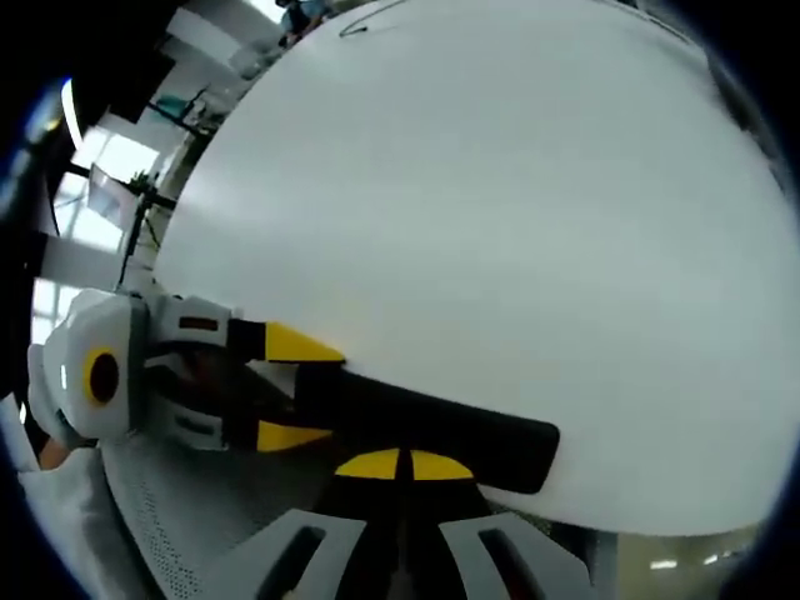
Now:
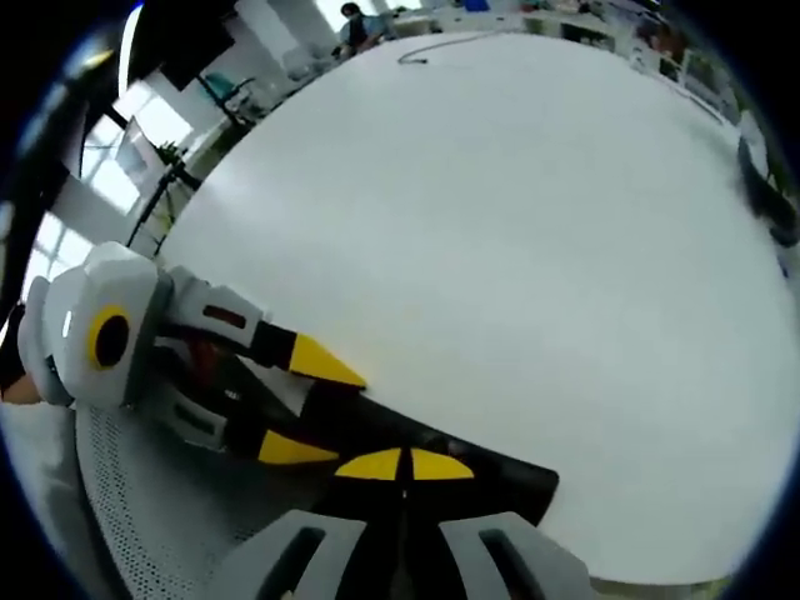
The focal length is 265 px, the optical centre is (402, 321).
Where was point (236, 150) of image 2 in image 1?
[203, 160]
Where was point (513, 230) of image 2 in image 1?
[469, 173]
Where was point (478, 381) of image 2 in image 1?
[453, 336]
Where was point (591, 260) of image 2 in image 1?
[560, 189]
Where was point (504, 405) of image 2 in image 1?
[485, 357]
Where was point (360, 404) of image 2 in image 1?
[344, 378]
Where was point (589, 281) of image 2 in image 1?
[561, 211]
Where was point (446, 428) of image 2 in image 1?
[429, 389]
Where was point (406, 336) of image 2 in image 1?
[377, 302]
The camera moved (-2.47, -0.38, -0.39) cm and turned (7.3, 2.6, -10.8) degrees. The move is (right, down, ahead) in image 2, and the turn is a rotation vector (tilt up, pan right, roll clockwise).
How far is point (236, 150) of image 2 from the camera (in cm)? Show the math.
In image 1: (203, 160)
Lens distortion: too large to triangulate
Depth by eye ≈ 48.6 cm
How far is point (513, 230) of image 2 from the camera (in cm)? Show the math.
In image 1: (469, 173)
Lens distortion: too large to triangulate
Depth by eye ≈ 16.5 cm
